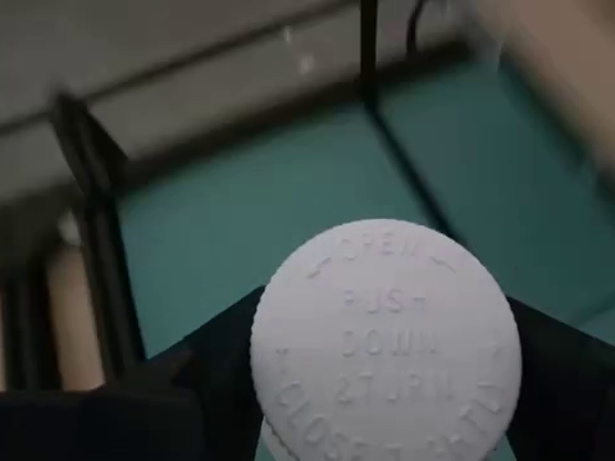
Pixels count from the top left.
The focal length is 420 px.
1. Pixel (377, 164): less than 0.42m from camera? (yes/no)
Yes.
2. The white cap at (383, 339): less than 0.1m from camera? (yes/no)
Yes.
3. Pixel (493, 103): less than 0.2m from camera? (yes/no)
No.
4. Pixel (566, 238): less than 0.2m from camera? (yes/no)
No.
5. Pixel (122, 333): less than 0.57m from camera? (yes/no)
Yes.
